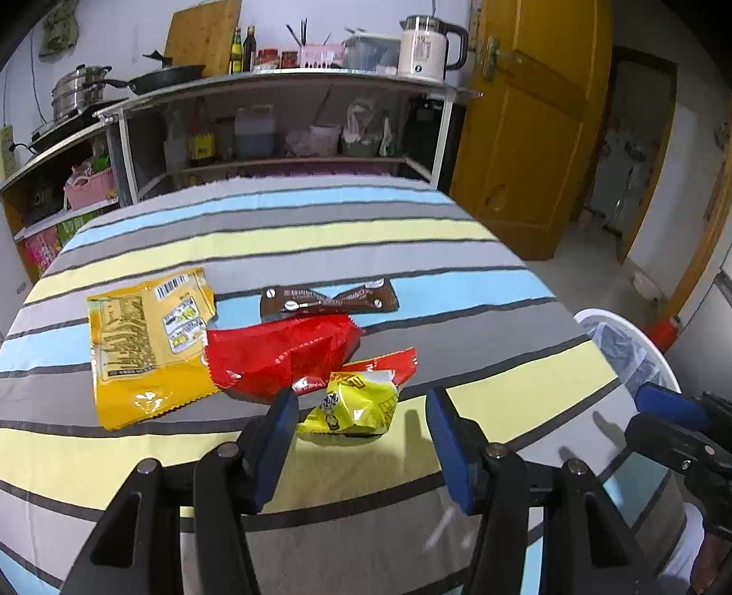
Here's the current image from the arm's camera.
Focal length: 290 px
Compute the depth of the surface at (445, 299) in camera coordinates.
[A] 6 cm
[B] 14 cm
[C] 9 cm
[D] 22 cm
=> D
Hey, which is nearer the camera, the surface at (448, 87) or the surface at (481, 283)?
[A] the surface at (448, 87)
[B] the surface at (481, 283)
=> B
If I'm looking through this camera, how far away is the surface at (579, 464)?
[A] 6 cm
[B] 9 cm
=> A
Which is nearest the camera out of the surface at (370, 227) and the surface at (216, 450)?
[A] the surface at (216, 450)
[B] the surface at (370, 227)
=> A
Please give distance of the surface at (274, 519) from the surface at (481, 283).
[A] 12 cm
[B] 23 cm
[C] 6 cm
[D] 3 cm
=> B
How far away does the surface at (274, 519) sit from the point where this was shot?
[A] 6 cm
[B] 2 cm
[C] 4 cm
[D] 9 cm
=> D
